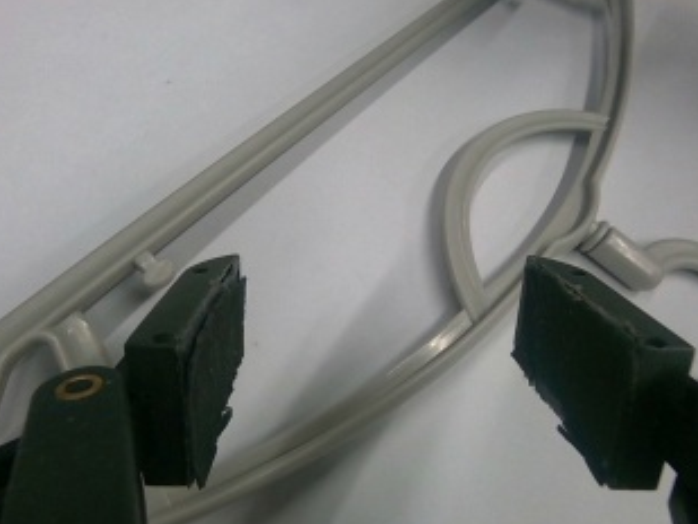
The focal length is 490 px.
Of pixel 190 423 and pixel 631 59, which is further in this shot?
pixel 631 59

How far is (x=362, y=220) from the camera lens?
0.550 feet

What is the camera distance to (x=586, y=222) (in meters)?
0.189

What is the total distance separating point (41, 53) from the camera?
0.173 metres

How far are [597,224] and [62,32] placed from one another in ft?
0.708

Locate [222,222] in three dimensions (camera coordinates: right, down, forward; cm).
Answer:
(-4.0, -1.3, 15.5)

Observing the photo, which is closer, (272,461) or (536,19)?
(272,461)

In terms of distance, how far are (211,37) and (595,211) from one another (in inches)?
6.56

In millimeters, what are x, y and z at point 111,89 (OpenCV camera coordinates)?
(-84, -61, 172)

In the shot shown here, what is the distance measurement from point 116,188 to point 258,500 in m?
0.102

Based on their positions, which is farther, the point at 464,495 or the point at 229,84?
the point at 229,84

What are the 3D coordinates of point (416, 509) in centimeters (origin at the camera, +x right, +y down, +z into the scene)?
(1.8, 6.4, 12.8)

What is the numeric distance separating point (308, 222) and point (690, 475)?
0.397ft

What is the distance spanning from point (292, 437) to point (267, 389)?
0.56 inches

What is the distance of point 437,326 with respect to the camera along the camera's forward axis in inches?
6.09

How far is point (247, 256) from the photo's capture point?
152 millimetres

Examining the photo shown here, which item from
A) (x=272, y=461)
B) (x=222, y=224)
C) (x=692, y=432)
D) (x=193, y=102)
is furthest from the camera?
(x=193, y=102)

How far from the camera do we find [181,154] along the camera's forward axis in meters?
0.164

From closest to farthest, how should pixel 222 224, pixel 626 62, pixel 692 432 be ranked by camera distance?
pixel 692 432, pixel 222 224, pixel 626 62

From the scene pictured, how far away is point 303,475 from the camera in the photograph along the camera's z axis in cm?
12.6

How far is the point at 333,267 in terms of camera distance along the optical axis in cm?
15.6

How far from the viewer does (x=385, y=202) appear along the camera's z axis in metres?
0.173

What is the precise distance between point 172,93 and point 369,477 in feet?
0.475
